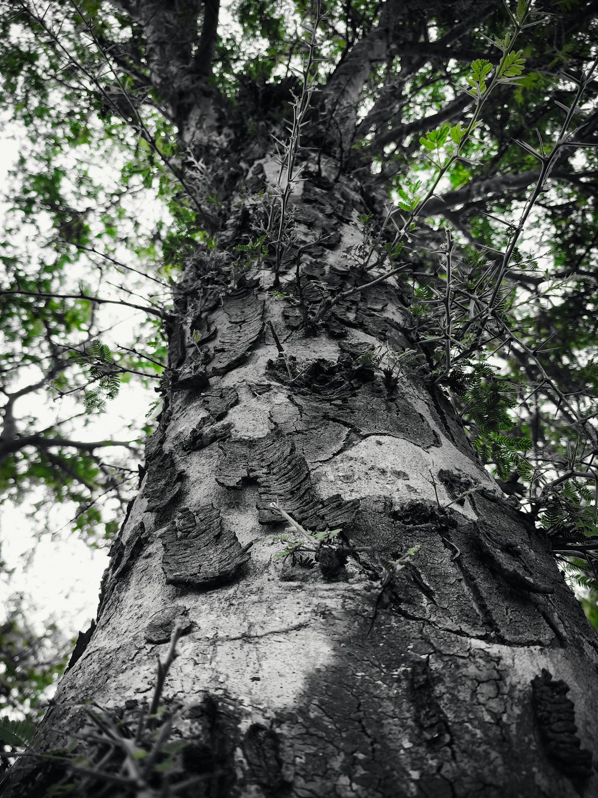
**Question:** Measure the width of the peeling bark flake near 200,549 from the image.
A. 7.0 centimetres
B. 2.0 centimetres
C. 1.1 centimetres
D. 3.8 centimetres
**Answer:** A

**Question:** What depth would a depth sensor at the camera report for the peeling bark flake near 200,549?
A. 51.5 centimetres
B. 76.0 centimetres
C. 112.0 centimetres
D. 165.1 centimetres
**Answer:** A

